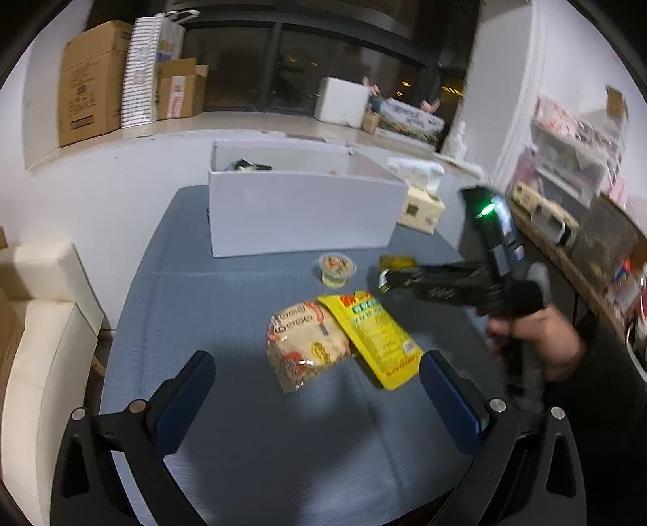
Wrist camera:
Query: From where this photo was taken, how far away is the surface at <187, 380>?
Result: approximately 8.0 cm
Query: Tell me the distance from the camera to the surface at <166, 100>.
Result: approximately 52.6 cm
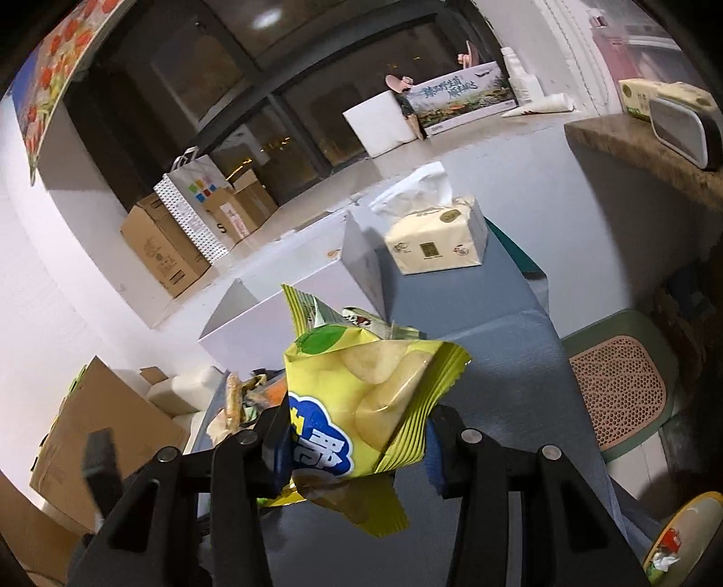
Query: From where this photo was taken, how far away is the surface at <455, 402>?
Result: approximately 24.3 cm
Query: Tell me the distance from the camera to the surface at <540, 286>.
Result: approximately 56.3 cm
